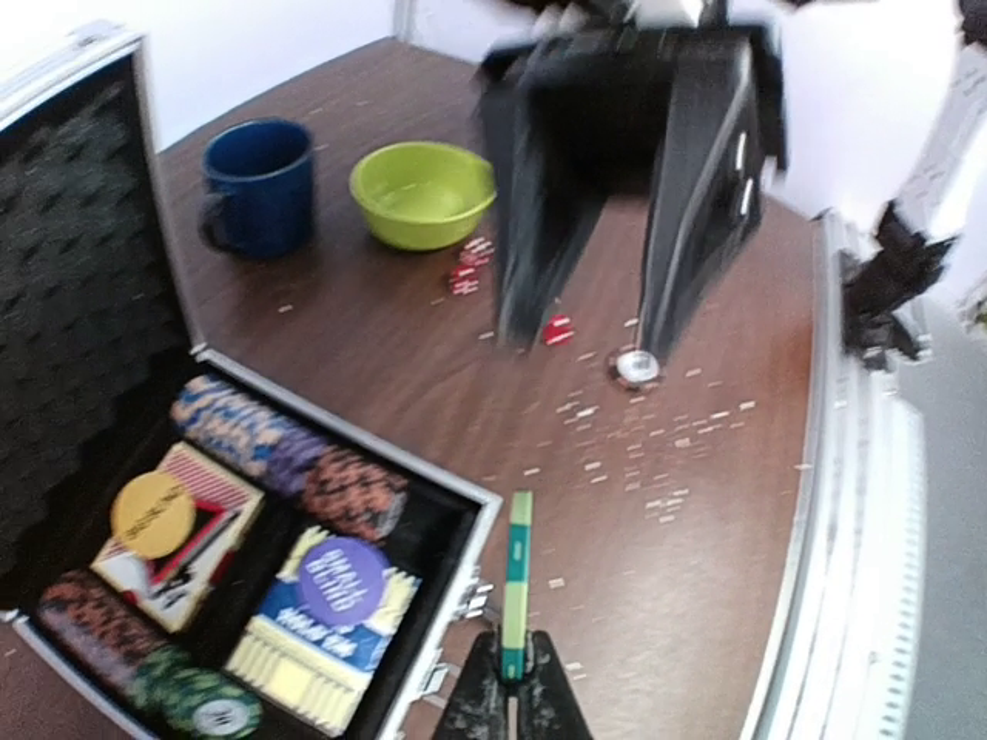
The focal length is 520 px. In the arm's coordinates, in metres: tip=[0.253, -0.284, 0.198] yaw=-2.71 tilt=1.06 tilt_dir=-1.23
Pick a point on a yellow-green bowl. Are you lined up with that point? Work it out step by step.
Yellow-green bowl: at (423, 193)
Going straight down, the gripper lands at: (451, 688)
Offset right in the picture ≈ -0.055 m
Offset up in the picture ≈ 0.380 m
Picture right, in the arm's axes = (cos(yaw), sin(yaw)) = (cos(-2.71), sin(-2.71)) = (-0.908, -0.418)
Picture up, in the arm's axes = (-sin(yaw), cos(yaw)) = (0.418, -0.908)
Move = offset right × picture right + offset up × picture up = -0.055 × (-0.908, -0.418) + 0.380 × (0.418, -0.908) = (0.209, -0.322) m
New position = tip + move = (0.253, -0.284) + (0.209, -0.322) = (0.462, -0.606) m
Length of the move = √(0.209² + (-0.322)²) = 0.384 m
Lined up (within 0.02 m)? 0.384 ≥ 0.02, so no
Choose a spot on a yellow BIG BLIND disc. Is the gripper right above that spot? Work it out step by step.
Yellow BIG BLIND disc: at (151, 517)
Going straight down, the gripper lands at: (451, 688)
Offset right in the picture ≈ -0.166 m
Offset up in the picture ≈ 0.060 m
Picture right, in the arm's axes = (cos(yaw), sin(yaw)) = (cos(-2.71), sin(-2.71)) = (-0.908, -0.418)
Picture up, in the arm's axes = (-sin(yaw), cos(yaw)) = (0.418, -0.908)
Move = offset right × picture right + offset up × picture up = -0.166 × (-0.908, -0.418) + 0.060 × (0.418, -0.908) = (0.176, 0.015) m
New position = tip + move = (0.253, -0.284) + (0.176, 0.015) = (0.429, -0.269) m
Length of the move = √(0.176² + 0.015²) = 0.177 m
Lined up (within 0.02 m)? 0.177 ≥ 0.02, so no
